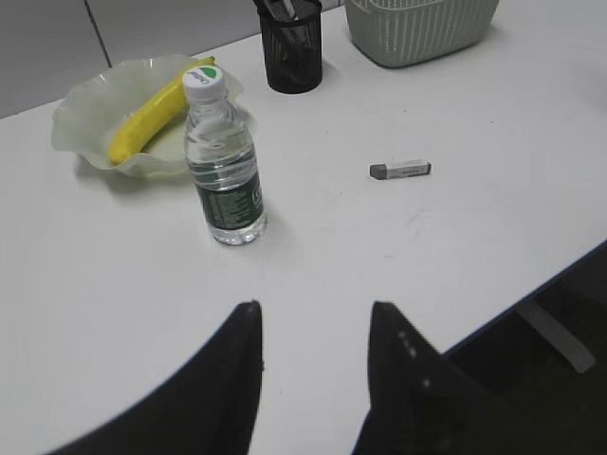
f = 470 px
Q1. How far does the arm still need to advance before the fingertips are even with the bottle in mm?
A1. 268 mm

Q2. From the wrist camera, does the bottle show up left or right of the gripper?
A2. left

